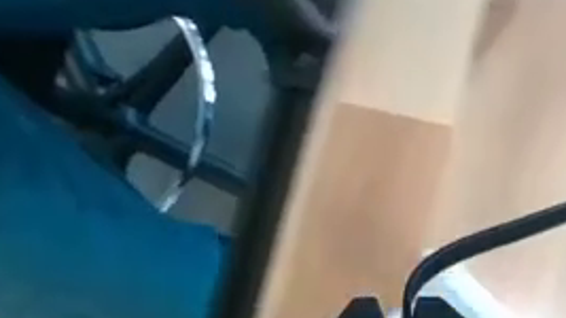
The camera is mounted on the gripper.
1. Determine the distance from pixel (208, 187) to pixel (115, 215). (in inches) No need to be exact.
23
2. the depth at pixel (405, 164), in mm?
252
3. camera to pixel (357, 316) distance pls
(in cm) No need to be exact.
9
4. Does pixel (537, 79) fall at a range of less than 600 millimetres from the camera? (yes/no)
Yes
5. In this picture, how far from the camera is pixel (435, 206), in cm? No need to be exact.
25
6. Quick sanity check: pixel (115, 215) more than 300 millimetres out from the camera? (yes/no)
Yes
